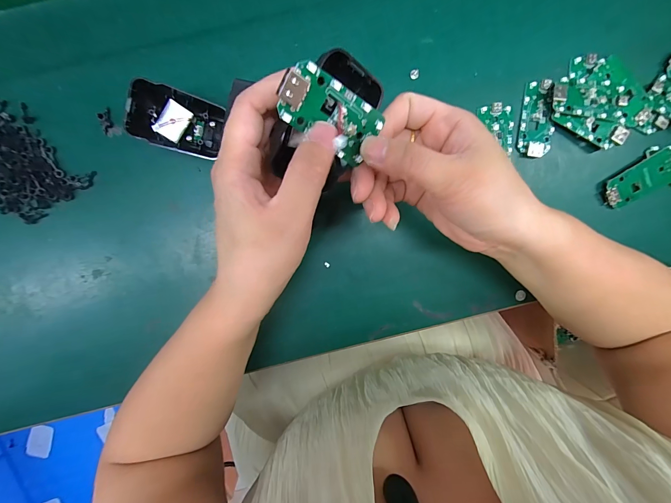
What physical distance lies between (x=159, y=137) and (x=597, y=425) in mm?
351

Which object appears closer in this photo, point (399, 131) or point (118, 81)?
point (399, 131)

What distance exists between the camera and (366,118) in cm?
17.0

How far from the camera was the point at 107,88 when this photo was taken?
0.254 m

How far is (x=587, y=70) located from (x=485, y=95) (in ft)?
0.297

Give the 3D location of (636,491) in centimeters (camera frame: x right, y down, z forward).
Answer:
(13.7, 10.9, 13.9)

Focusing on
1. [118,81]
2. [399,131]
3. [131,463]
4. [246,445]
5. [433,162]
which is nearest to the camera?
[433,162]

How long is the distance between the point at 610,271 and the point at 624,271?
0.050 feet

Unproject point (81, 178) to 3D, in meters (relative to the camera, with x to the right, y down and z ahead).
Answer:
(-0.220, -0.063, 0.263)

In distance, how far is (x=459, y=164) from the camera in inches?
6.45

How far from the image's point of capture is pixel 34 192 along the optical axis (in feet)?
0.851

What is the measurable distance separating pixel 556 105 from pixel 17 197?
0.466 m

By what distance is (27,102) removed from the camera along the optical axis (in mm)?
254

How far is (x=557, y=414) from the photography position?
0.184 m

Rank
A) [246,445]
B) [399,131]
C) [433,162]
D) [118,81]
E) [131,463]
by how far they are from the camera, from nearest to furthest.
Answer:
1. [433,162]
2. [399,131]
3. [131,463]
4. [118,81]
5. [246,445]

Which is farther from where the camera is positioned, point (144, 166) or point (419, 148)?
point (144, 166)

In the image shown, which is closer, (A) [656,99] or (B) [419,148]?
(B) [419,148]

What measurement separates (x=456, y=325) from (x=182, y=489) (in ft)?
0.880

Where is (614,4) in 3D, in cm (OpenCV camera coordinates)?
(24.1, -21.4, 26.3)

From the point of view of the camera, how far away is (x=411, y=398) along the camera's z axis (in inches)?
7.76

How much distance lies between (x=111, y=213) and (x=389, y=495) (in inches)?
11.89

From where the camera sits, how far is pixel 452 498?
0.531 feet

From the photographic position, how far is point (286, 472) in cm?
19.6
